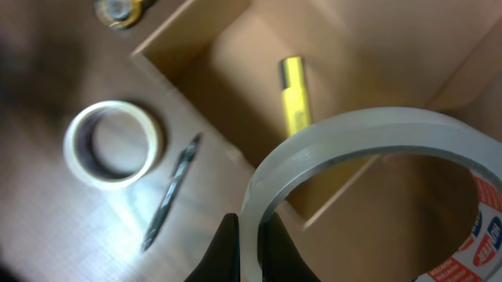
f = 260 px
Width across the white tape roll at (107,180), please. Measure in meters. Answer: 0.096 meters, roughly.
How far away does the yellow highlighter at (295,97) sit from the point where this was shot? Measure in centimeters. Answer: I'd estimate 28.3 centimeters.
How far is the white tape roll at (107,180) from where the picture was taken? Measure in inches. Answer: Approximately 10.5 inches.
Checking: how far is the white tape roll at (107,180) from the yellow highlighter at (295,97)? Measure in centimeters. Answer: Best guess: 22.1 centimeters.
